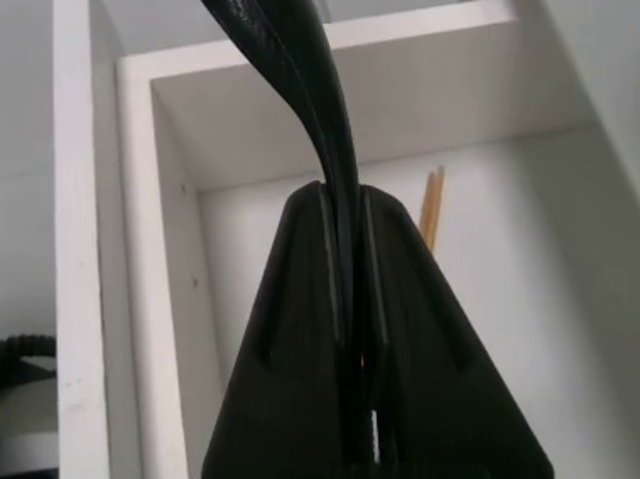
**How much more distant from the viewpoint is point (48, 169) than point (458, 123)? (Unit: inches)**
19.1

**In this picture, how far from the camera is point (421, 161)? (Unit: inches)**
16.7

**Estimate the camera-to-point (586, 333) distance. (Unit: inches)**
15.5

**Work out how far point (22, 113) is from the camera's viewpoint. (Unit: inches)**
35.6

